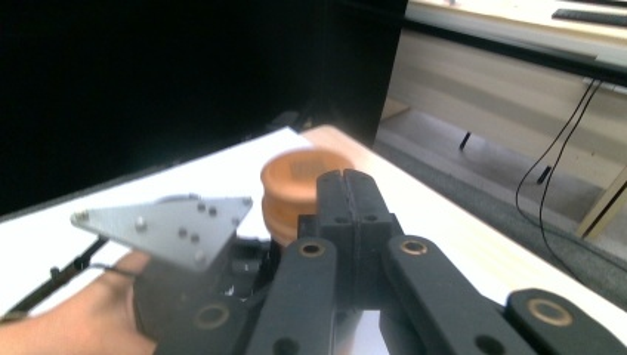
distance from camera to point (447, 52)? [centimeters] Around 140.1 centimeters
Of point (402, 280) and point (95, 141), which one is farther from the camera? Point (95, 141)
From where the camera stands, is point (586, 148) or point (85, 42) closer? Point (85, 42)
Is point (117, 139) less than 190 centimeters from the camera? Yes
